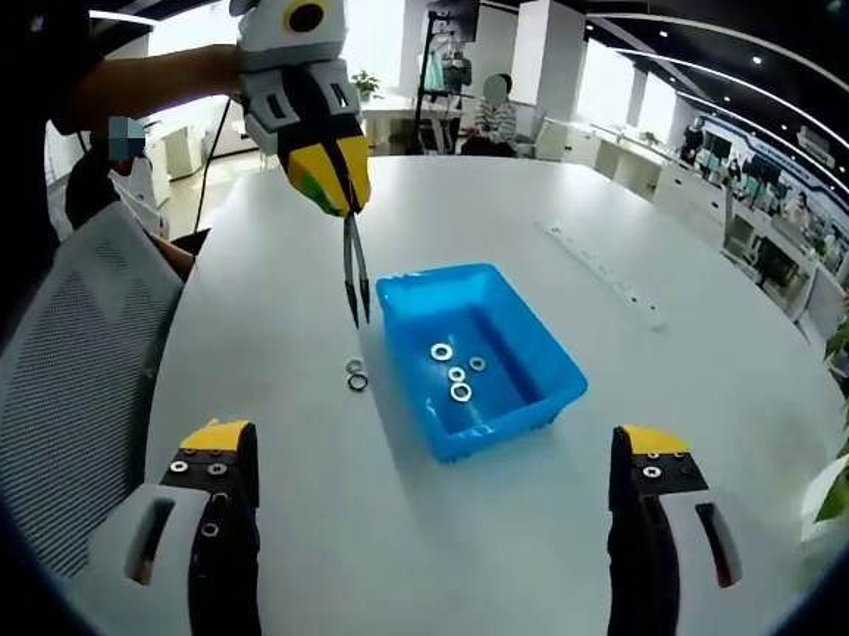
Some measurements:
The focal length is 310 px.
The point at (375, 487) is 0.0 centimeters above the table.
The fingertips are 9.7 centimeters off the table.
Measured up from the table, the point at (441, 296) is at 2.4 centimeters.
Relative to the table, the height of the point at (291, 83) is 22.3 centimeters.
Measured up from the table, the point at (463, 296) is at 1.9 centimeters.
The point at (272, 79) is 22.8 centimeters above the table.
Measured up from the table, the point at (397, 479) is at 0.0 centimeters.
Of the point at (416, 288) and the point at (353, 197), the point at (416, 288) is lower.
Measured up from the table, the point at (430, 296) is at 2.6 centimeters.
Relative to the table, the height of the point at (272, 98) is 21.5 centimeters.
